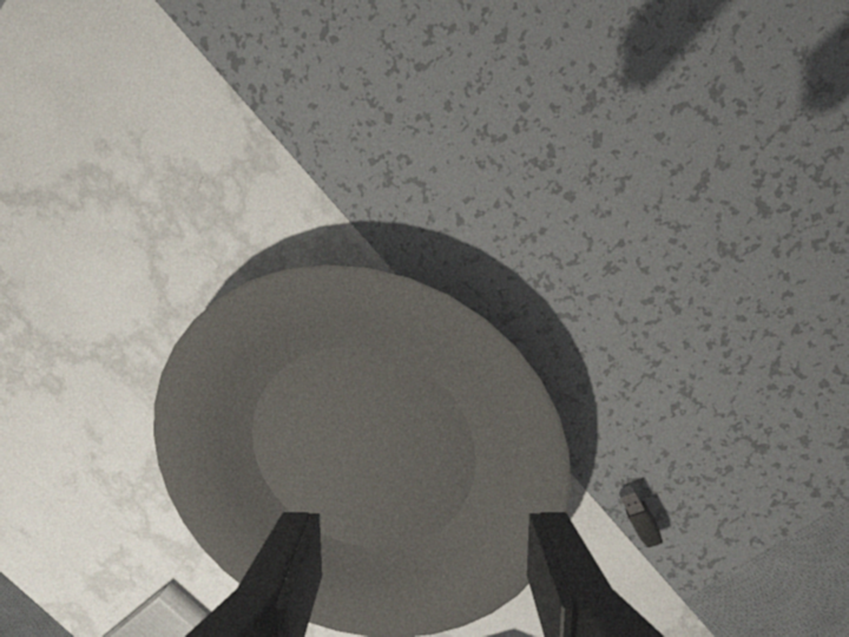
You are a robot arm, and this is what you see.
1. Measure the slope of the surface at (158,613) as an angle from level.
0 deg
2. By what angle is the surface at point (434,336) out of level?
26 deg
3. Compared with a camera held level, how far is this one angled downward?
69 deg
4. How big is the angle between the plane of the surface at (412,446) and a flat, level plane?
0 deg
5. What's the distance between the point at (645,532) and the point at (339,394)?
17.9 cm
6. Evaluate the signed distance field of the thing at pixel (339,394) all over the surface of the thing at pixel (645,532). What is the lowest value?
3.2 cm
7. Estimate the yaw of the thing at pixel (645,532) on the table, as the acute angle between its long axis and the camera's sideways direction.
59 deg
